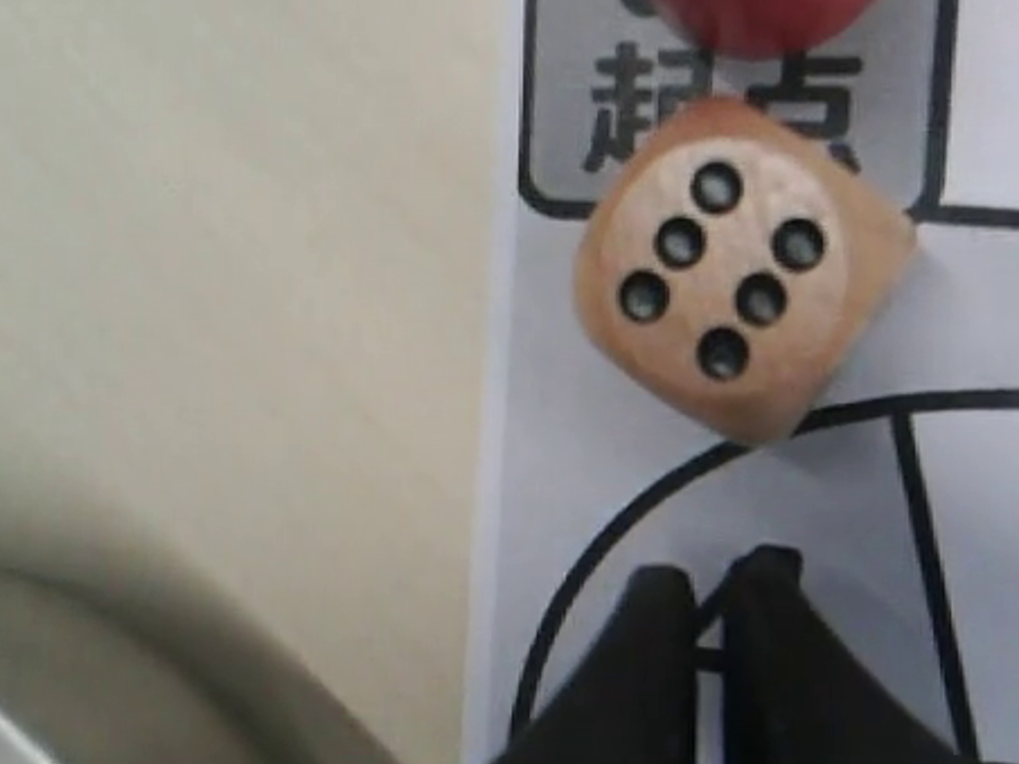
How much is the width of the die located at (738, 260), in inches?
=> 1.1 inches
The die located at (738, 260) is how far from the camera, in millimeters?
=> 110 millimeters
